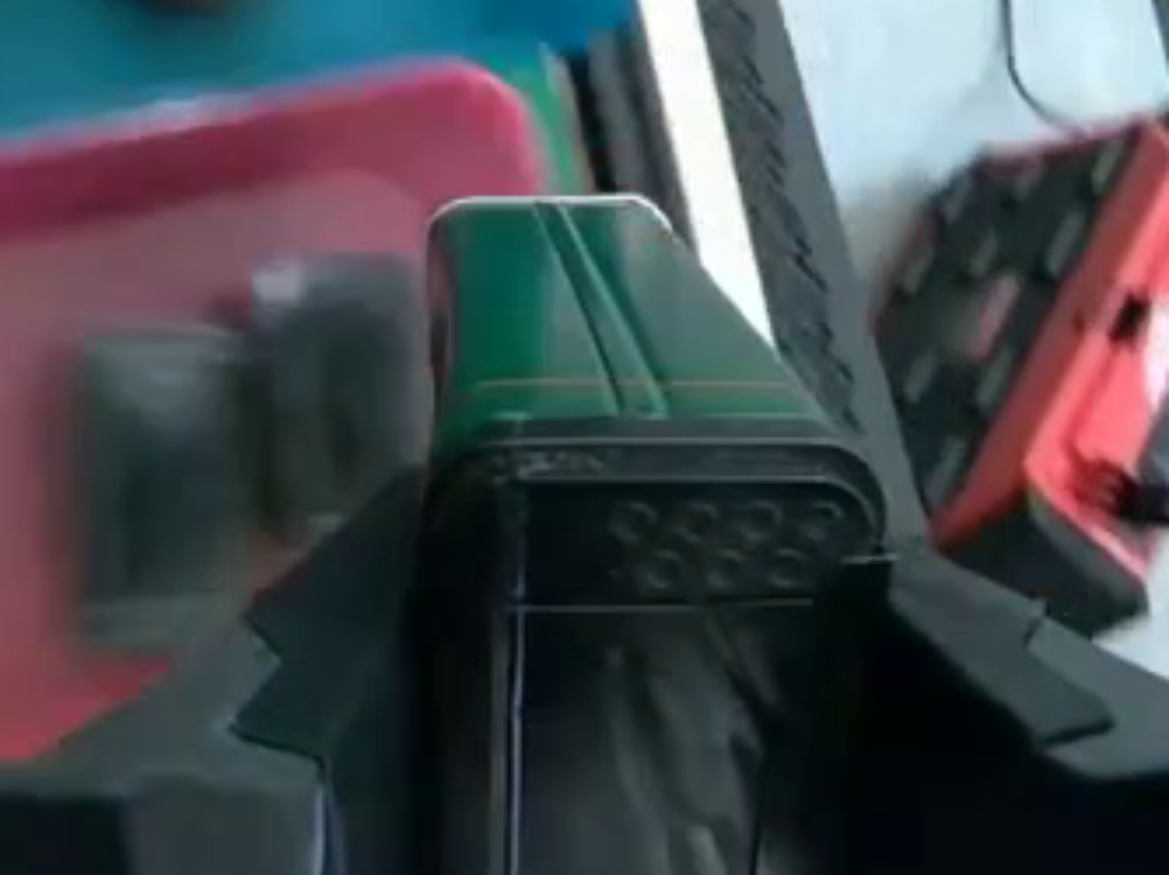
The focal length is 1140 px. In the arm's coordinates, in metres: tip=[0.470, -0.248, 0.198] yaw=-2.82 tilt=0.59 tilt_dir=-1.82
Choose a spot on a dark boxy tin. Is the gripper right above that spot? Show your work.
Dark boxy tin: at (635, 449)
Going straight down, the gripper lands at: (269, 496)
Gap right in the picture ≈ -0.012 m, ignoring height (the point only appears right of the landing spot because of the viewpoint)
Gap up in the picture ≈ 0.006 m
Picture right, in the arm's axes = (cos(yaw), sin(yaw)) = (cos(-2.82), sin(-2.82)) = (-0.949, -0.316)
Picture up, in the arm's axes = (-sin(yaw), cos(yaw)) = (0.316, -0.949)
Move = gap right × picture right + gap up × picture up = -0.012 × (-0.949, -0.316) + 0.006 × (0.316, -0.949) = (0.013, -0.002) m
New position = tip + move = (0.470, -0.248) + (0.013, -0.002) = (0.483, -0.250) m
Distance to move = √(0.013² + (-0.002)²) = 0.013 m
Lined up (within 0.02 m)? 0.013 < 0.02, so yes
